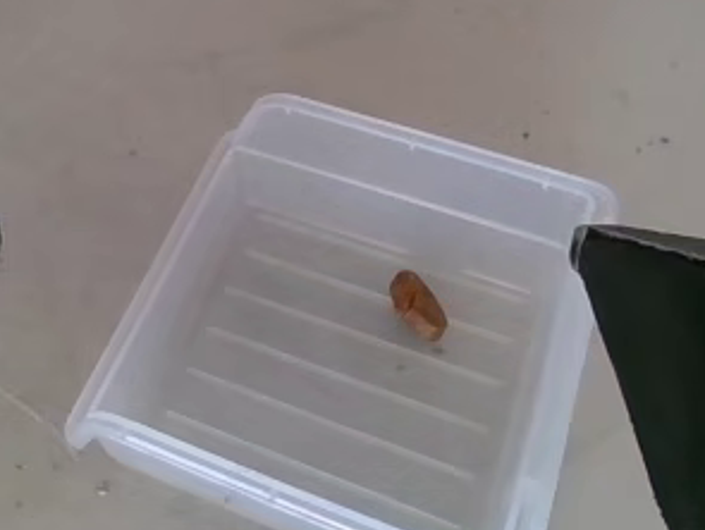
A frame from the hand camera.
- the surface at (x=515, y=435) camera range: 251 millimeters
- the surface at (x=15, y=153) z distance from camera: 279 millimeters
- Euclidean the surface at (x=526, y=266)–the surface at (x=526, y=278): 4 millimeters
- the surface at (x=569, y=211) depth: 272 millimeters
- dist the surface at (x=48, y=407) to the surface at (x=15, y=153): 84 millimeters
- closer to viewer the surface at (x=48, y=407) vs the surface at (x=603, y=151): the surface at (x=48, y=407)
